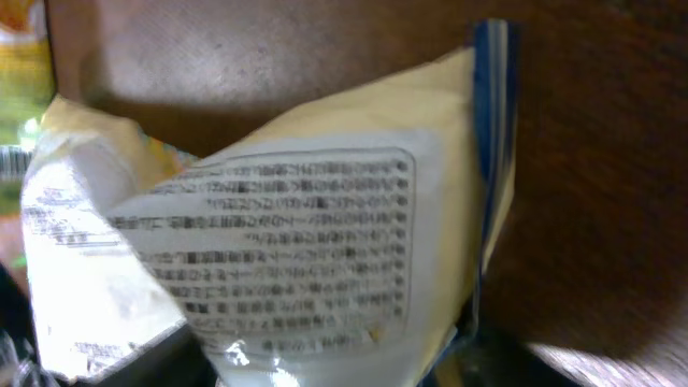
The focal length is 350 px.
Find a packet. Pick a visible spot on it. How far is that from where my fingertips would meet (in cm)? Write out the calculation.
Where the fingertips would meet: pixel (340, 320), depth: about 9.5 cm
Packet: pixel (314, 240), depth: about 6.5 cm
Forward = object depth - fingertip depth = 6.5 - 9.5 = -3.0 cm
Right of the fingertips: about -0.5 cm
Down from the fingertips: about -2.6 cm
Distance = sqrt(forward^2 + right^2 + down^2) = sqrt((-3.0)^2 + (-0.5)^2 + (-2.6)^2) = 4.0 cm
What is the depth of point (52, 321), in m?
0.14
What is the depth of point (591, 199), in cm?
7.0
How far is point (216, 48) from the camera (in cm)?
11.4
